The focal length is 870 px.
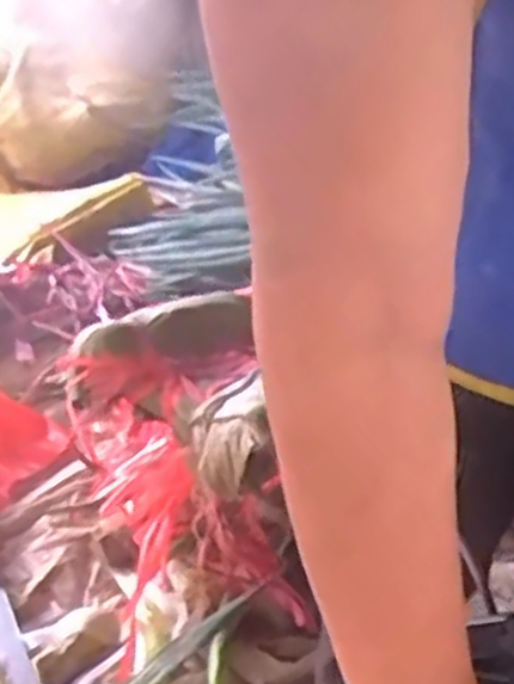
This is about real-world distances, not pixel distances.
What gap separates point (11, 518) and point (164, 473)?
0.22m

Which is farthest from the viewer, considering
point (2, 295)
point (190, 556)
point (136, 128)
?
point (136, 128)

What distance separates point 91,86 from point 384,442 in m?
1.88

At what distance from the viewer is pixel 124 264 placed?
4.909ft

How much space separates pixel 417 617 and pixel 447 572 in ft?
0.07

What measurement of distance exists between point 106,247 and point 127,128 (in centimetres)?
74.5

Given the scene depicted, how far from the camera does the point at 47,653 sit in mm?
744

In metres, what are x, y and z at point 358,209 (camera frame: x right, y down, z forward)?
(0.032, -0.042, 0.283)

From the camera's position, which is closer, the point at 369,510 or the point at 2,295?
the point at 369,510

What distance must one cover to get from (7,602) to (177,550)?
17.1cm

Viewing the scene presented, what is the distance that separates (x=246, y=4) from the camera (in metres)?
0.25

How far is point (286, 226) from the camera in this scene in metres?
0.29

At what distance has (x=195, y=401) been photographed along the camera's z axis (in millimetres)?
723

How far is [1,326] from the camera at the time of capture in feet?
4.15

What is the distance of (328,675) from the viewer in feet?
1.97

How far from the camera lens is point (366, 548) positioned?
336 mm

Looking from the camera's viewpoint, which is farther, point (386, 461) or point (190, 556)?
point (190, 556)

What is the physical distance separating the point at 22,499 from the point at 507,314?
63.4 cm

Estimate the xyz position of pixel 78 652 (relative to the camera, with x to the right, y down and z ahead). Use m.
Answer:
(-0.160, 0.279, 0.755)

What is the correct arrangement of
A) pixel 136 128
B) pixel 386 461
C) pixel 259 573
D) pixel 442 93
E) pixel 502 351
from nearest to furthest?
1. pixel 442 93
2. pixel 386 461
3. pixel 502 351
4. pixel 259 573
5. pixel 136 128

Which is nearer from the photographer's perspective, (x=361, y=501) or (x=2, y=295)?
(x=361, y=501)

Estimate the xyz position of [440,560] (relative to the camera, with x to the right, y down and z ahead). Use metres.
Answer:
(0.073, 0.087, 0.343)

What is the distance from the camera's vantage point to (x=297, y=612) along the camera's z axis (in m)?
0.76
